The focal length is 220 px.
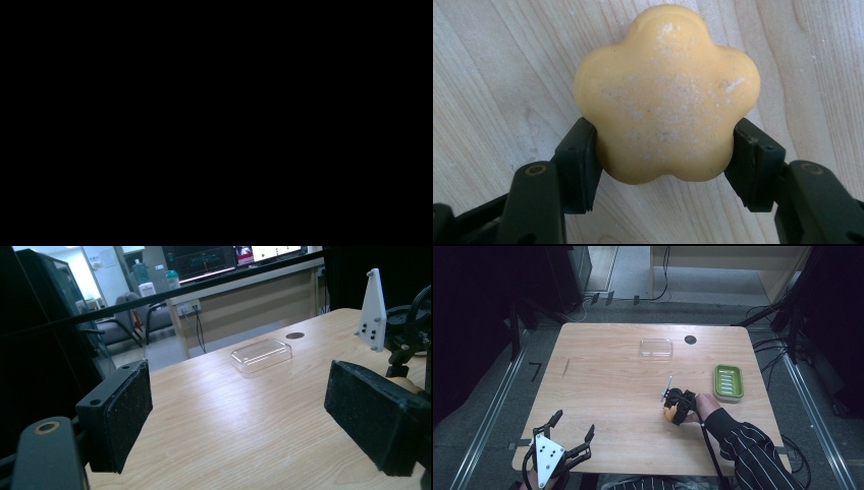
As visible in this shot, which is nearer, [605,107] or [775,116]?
[605,107]

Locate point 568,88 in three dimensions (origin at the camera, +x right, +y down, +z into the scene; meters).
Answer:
(-0.036, -0.015, 0.099)

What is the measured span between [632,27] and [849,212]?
7.4 cm

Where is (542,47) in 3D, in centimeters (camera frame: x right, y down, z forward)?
(-4.5, -3.2, 9.4)

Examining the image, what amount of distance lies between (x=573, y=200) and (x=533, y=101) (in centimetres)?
5.2

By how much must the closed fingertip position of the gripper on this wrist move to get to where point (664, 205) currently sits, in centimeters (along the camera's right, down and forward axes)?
(0.0, 3.7, 0.4)

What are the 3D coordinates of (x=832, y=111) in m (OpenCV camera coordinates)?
(0.093, -0.005, 0.111)

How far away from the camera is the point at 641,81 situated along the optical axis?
0.067 m

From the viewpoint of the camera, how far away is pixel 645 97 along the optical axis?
0.224 ft

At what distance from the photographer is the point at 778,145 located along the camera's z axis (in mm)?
71

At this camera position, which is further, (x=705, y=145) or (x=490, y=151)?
(x=490, y=151)

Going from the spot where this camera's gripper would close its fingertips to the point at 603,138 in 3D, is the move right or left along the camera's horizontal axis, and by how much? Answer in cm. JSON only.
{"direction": "left", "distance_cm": 2.4}

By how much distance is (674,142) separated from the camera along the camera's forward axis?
2.88 inches

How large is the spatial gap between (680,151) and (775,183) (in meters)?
0.032

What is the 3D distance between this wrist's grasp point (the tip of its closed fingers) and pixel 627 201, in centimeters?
4.0

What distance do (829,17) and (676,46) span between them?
3.39 inches

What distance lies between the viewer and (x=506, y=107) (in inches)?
3.89

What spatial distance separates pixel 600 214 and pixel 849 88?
0.141 meters

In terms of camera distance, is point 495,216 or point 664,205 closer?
point 495,216

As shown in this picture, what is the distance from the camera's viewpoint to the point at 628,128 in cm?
7.2

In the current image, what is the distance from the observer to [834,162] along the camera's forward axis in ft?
0.387

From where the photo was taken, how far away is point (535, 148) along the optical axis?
0.342 feet

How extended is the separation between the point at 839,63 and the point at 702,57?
85 mm

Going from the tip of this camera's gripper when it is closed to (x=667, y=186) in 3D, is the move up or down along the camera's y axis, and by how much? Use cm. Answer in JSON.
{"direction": "down", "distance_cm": 2.7}

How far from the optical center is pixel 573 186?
7.0 cm
